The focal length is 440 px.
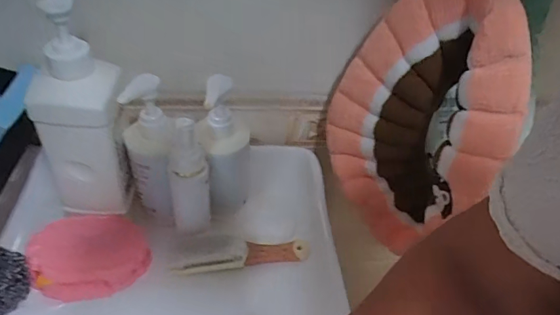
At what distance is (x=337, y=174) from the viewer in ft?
1.99

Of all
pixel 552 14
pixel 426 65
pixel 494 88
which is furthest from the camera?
pixel 552 14

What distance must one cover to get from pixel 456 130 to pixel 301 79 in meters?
0.23

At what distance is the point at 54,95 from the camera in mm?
413

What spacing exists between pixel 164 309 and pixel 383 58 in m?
0.38

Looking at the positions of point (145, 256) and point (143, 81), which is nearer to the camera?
point (143, 81)

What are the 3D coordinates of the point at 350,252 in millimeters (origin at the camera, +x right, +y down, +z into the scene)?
(139, 187, 864)

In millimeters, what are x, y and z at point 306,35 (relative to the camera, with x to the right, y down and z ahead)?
(29, -134, 478)

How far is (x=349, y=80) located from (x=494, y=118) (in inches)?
6.80

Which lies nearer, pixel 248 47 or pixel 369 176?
pixel 248 47

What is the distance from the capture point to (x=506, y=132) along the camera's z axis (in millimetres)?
437

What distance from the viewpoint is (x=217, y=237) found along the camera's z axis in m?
0.52

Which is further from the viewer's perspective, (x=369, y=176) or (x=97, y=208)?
(x=369, y=176)

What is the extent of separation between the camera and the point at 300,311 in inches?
20.83

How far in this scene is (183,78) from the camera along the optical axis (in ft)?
2.24

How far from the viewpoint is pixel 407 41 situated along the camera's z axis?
47.1cm

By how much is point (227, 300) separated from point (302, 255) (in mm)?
104

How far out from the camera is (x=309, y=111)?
0.62m

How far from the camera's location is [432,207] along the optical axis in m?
0.54

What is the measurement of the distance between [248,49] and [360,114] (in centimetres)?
16.4

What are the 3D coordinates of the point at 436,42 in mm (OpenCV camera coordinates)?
(161, -118, 450)

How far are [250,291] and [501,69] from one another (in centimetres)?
36.0

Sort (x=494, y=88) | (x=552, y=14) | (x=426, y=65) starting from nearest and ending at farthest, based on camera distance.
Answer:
(x=494, y=88) → (x=426, y=65) → (x=552, y=14)
